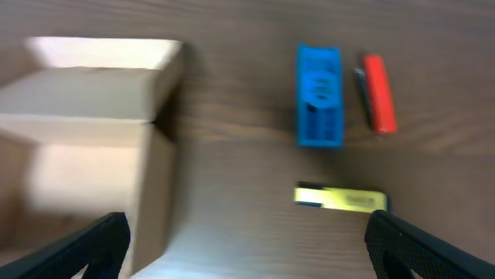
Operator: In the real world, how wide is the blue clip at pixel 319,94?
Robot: 2 in
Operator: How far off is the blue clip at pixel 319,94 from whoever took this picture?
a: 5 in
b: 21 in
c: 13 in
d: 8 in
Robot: c
